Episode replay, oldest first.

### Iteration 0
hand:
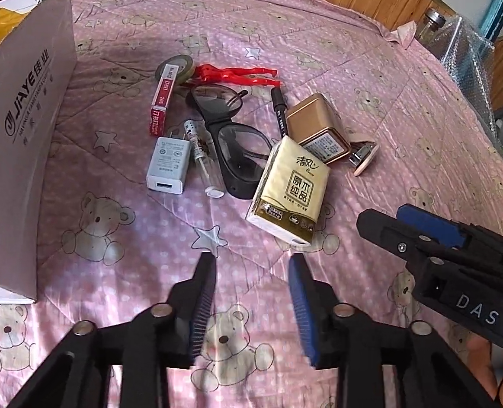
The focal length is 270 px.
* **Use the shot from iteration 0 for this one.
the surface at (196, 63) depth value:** 31 cm

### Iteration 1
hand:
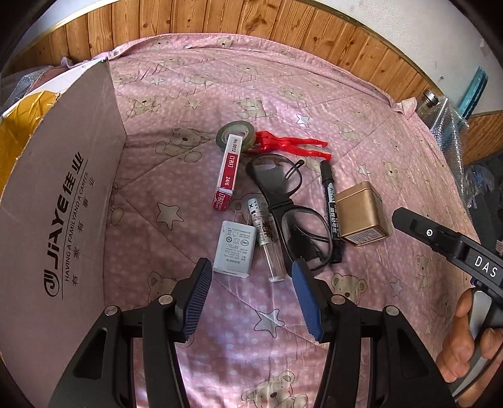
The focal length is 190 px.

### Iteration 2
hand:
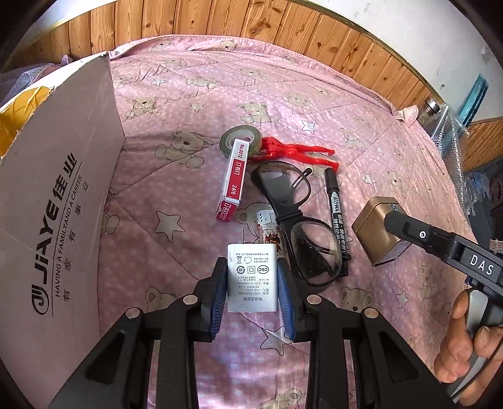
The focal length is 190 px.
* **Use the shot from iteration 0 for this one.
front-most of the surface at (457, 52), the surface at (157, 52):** The surface at (157, 52)

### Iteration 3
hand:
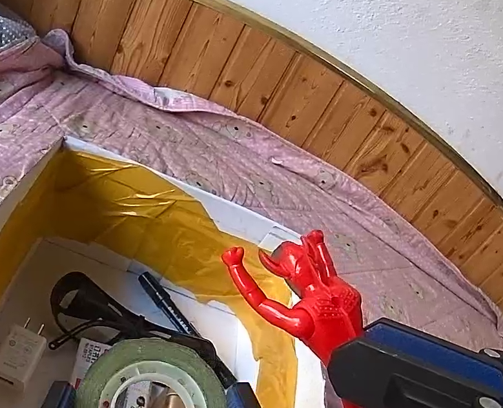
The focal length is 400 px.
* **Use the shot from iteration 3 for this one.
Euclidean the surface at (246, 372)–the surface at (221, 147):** 41 cm
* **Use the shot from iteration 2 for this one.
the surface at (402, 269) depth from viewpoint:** 20 cm
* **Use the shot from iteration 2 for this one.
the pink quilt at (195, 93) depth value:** 26 cm
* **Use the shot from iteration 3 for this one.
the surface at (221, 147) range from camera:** 66 cm
